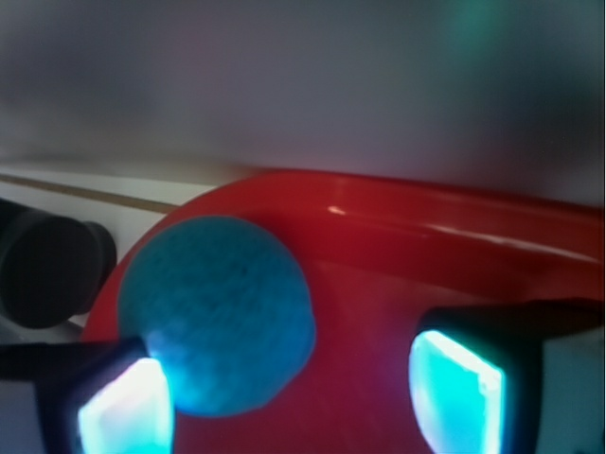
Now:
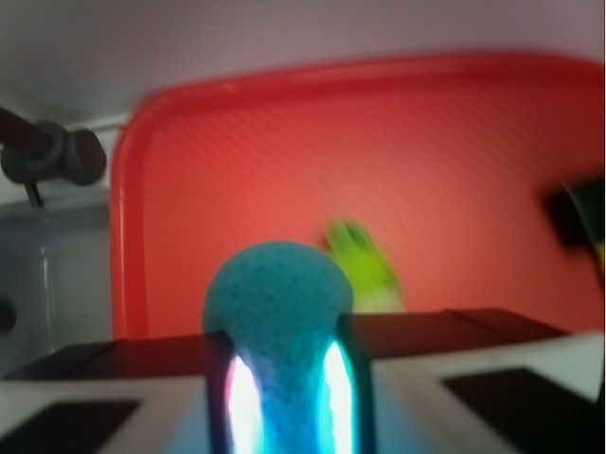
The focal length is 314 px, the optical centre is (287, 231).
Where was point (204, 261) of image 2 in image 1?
out of view
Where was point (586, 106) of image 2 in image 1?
out of view
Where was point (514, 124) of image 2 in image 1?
out of view
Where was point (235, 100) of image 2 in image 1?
[396, 249]
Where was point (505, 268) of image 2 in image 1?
out of view
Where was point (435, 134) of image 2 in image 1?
out of view
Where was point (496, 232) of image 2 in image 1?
out of view
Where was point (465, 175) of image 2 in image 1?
out of view
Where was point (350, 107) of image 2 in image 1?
out of view
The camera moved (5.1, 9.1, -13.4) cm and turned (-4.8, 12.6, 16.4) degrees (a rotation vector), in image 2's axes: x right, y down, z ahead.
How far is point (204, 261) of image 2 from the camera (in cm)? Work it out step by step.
Match in image 1: out of view, so can't triangulate
Depth ≈ 22.4 cm
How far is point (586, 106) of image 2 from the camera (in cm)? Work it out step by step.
Match in image 1: out of view, so can't triangulate
Depth ≈ 20.7 cm
